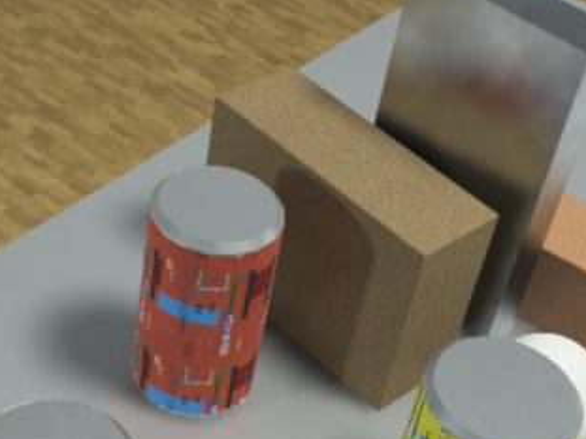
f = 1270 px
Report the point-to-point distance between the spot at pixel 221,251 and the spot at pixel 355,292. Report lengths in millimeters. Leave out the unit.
104
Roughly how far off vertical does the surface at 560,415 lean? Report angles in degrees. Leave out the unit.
90
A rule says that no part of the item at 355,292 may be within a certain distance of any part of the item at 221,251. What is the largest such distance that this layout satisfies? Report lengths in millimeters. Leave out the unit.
32
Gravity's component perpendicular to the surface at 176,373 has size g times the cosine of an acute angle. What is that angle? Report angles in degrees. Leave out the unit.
90
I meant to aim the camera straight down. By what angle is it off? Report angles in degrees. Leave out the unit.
51
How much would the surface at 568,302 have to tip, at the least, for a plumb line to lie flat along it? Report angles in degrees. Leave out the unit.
0
